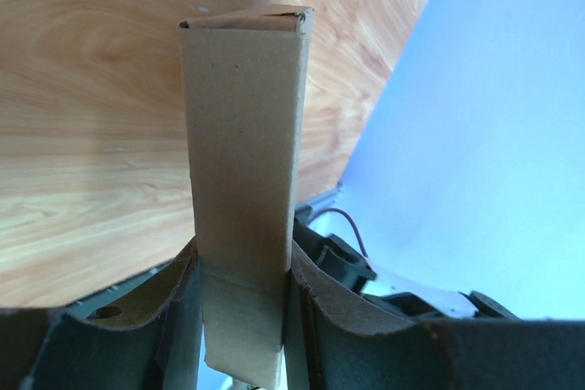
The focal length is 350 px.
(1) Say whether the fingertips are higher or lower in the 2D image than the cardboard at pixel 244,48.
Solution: Lower
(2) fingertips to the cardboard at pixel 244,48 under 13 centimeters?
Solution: Yes
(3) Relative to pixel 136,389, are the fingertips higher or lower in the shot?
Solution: Higher
